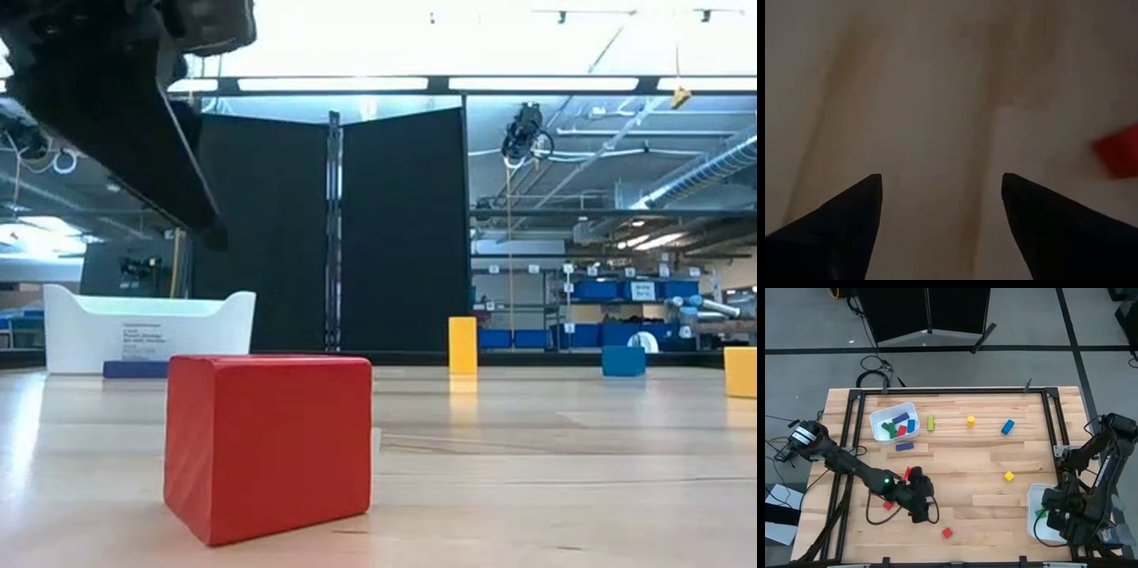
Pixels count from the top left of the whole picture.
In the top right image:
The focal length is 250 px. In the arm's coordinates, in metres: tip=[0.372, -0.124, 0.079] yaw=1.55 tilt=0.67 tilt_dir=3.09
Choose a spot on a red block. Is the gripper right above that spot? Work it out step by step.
Red block: pixel (1128, 151)
Where the gripper would land: (932, 201)
Gap right in the image ≈ 0.126 m
Gap up in the image ≈ 0.029 m
Image right, in the arm's axes = (cos(yaw), sin(yaw)) = (cos(1.55), sin(1.55)) = (0.021, 1.000)
Image up, in the arm's axes = (-sin(yaw), cos(yaw)) = (-1.000, 0.021)
Move = gap right × image right + gap up × image up = 0.126 × (0.021, 1.000) + 0.029 × (-1.000, 0.021) = (-0.026, 0.127) m
Goal = tip + move = (0.372, -0.124) + (-0.026, 0.127) = (0.346, 0.003) m
Length of the move = √((-0.026)² + 0.127²) = 0.130 m
Lined up (within 0.02 m)? 0.130 ≥ 0.02, so no
